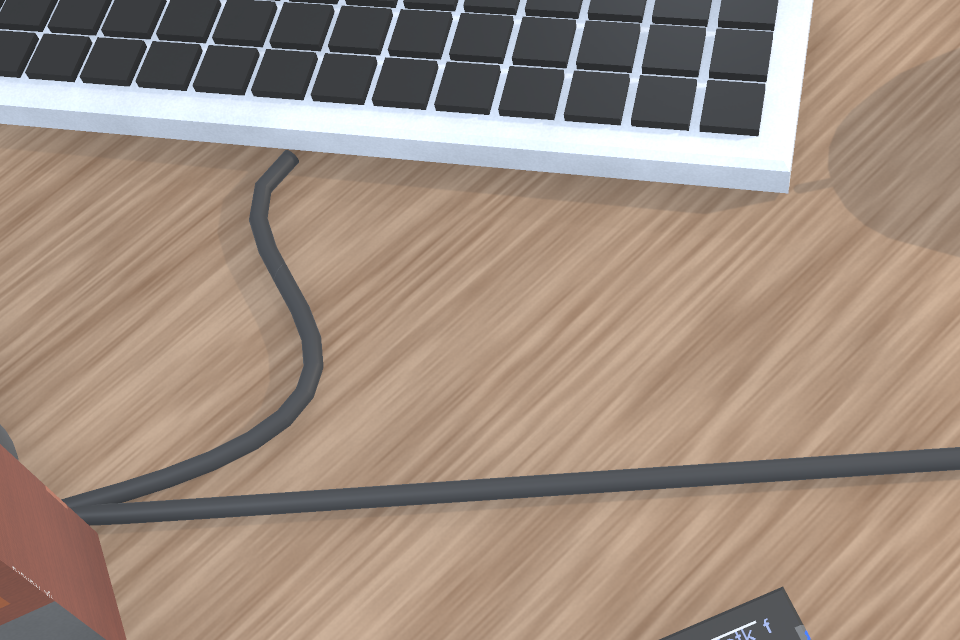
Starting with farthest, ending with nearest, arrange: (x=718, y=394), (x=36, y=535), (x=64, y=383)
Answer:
(x=64, y=383) > (x=718, y=394) > (x=36, y=535)

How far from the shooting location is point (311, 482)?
1.137ft

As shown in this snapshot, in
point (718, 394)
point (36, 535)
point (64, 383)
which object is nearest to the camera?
point (36, 535)

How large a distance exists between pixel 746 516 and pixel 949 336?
0.236ft

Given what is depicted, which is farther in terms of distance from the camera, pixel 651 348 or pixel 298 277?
pixel 298 277

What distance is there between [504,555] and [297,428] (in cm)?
6.8

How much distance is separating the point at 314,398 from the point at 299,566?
47mm

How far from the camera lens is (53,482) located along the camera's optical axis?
1.175 feet

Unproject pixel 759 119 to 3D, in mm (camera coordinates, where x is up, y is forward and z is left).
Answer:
(55, 362, -76)

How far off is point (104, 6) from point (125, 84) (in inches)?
1.35

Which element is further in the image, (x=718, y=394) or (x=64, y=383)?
(x=64, y=383)

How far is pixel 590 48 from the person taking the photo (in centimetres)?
38.4

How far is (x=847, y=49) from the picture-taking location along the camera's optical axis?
0.39m

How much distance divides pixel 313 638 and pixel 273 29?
0.19 metres

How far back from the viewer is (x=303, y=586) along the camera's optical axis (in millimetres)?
332

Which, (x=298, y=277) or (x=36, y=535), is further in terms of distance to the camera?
(x=298, y=277)

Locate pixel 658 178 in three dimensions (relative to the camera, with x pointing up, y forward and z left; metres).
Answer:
(0.040, 0.374, -0.050)

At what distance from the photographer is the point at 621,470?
12.98 inches

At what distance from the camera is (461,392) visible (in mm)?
353

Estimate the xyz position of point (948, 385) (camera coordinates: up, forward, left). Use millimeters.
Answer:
(-16, 333, -117)

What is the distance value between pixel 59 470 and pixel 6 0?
166 millimetres

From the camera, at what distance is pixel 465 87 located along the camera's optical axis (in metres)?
0.38

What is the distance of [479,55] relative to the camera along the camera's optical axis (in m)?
0.39
